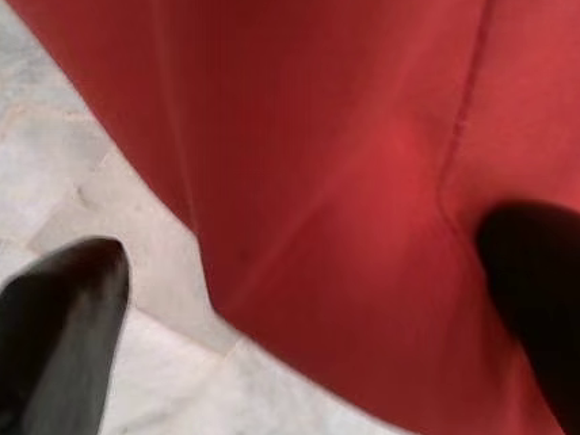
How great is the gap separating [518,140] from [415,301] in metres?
0.031

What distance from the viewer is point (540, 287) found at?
3.20 inches

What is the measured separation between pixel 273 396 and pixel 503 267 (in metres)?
0.826

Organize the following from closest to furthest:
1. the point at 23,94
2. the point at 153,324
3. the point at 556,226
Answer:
the point at 556,226, the point at 23,94, the point at 153,324

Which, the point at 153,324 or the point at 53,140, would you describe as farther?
the point at 153,324

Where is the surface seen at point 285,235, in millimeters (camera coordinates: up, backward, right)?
(-3, -83, -1)

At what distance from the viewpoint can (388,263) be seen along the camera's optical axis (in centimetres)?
8.8

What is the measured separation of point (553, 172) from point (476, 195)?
0.014m

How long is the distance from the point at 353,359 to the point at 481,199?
3.4 centimetres

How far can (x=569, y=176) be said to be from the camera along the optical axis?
97 mm

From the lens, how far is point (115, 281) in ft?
0.293

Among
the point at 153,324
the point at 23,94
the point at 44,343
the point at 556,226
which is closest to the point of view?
the point at 44,343

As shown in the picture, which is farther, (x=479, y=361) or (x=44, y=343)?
(x=479, y=361)

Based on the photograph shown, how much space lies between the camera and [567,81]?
8.8 cm

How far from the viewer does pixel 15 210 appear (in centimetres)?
67.4

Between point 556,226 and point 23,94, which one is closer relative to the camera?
point 556,226

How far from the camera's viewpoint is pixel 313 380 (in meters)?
0.091

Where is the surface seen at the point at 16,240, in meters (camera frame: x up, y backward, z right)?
(-0.031, -0.688, -0.367)

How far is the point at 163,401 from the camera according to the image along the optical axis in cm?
82.2

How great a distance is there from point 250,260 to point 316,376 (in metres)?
0.023

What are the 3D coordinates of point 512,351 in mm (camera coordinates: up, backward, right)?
(-22, -90, 36)

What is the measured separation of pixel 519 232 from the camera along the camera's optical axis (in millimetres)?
86

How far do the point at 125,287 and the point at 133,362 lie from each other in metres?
0.749
